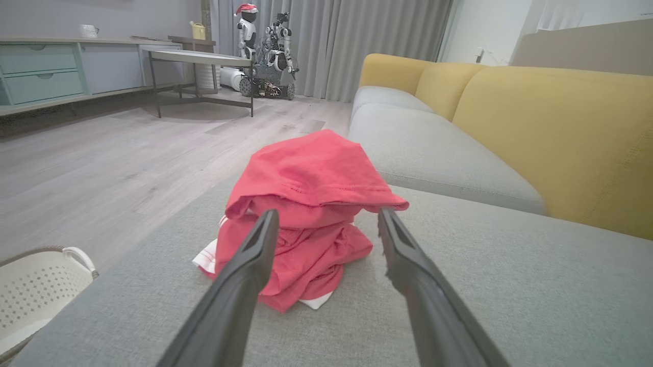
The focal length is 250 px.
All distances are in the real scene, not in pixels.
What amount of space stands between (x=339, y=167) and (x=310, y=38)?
3.769 meters

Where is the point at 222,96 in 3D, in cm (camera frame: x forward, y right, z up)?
(284.9, -120.3, 113.6)

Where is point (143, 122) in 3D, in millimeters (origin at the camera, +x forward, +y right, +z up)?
(1720, -1295, 508)

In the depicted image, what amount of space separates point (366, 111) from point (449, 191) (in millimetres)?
798

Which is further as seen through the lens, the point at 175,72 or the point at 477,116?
the point at 175,72

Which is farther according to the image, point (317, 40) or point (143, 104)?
point (317, 40)

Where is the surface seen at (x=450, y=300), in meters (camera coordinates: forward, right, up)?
(0.062, 0.031, -0.027)

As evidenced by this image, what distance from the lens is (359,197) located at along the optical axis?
0.218 m

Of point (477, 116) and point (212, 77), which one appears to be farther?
point (212, 77)

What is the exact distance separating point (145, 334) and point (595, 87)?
106.1cm

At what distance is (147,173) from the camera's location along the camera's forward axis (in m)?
1.133

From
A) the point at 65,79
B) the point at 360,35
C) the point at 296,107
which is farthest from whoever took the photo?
the point at 360,35

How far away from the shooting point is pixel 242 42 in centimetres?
315.2

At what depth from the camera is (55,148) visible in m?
1.219

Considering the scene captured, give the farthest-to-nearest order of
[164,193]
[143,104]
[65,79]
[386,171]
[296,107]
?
[296,107]
[143,104]
[65,79]
[164,193]
[386,171]

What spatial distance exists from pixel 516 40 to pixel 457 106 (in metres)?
0.596

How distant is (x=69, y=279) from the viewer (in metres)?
0.526

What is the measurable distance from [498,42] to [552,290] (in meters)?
2.140

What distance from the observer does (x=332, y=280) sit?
0.822 feet

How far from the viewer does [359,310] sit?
0.235 m

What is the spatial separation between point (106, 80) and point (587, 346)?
8.222ft

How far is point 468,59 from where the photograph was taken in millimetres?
2203

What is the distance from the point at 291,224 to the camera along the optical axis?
22.3 centimetres
